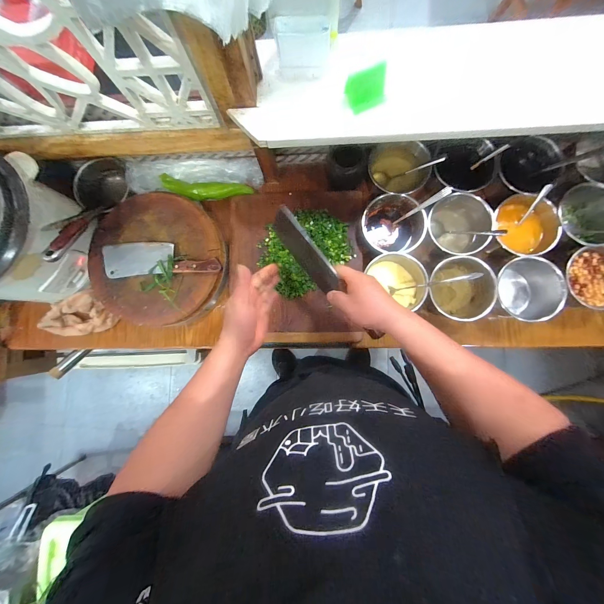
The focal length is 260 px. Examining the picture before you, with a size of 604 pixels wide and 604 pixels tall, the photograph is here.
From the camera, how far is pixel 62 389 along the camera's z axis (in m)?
1.406

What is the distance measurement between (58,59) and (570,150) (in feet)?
3.052

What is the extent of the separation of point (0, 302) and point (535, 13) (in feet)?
7.182

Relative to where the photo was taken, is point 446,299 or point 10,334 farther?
point 10,334

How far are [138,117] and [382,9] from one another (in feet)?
5.862

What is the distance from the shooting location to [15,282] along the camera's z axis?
49.2 centimetres

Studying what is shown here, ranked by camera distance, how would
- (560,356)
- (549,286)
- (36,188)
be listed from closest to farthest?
(36,188) → (549,286) → (560,356)

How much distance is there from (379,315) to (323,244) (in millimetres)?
247

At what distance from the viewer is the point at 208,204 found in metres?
0.667

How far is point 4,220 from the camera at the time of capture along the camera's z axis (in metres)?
0.454

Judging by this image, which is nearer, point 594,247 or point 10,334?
point 594,247

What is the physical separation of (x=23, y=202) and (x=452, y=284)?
84.2cm

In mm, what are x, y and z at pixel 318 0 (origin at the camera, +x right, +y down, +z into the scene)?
(22, -398, 349)

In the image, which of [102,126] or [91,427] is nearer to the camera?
[102,126]

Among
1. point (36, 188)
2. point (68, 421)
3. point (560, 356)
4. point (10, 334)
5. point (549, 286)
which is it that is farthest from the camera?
point (68, 421)

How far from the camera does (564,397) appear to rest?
118.7cm

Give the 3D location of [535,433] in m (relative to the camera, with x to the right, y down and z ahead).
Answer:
(0.258, 0.145, 0.293)

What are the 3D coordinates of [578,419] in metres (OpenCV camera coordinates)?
(1.287, 0.548, 1.234)

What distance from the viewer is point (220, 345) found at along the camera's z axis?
0.398m

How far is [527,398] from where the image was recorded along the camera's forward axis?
312 mm

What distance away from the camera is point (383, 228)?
2.018ft

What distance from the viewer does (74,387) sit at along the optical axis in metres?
1.417

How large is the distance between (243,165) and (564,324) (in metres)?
0.821
